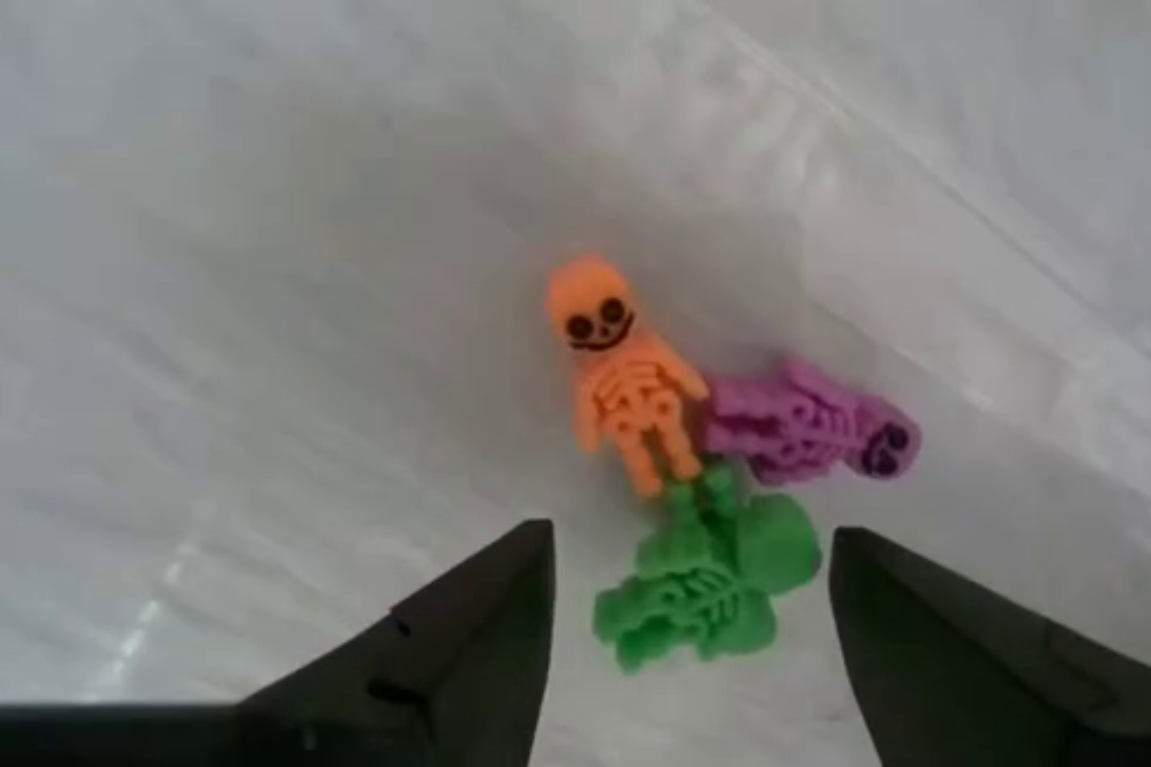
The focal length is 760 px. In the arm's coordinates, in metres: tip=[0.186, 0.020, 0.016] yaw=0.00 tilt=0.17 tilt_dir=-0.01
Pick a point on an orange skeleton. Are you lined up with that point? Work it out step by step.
Orange skeleton: pixel (624, 369)
Spot straight below the gripper: (693, 554)
Error right in the image ~ -0.009 m
Error up in the image ~ 0.026 m
Image right, in the arm's axes = (cos(yaw), sin(yaw)) = (cos(0.00), sin(0.00)) = (1.000, 0.000)
Image up, in the arm's axes = (-sin(yaw), cos(yaw)) = (0.000, 1.000)
Move = error right * image right + error up * image up = -0.009 * (1.000, 0.000) + 0.026 * (0.000, 1.000) = (-0.009, 0.026) m
Target = tip + move = (0.186, 0.020) + (-0.009, 0.026) = (0.177, 0.046) m
Distance to move = sqrt((-0.009)**2 + 0.026**2) = 0.028 m
Lined up (within 0.02 m)? 0.028 >= 0.02, so no
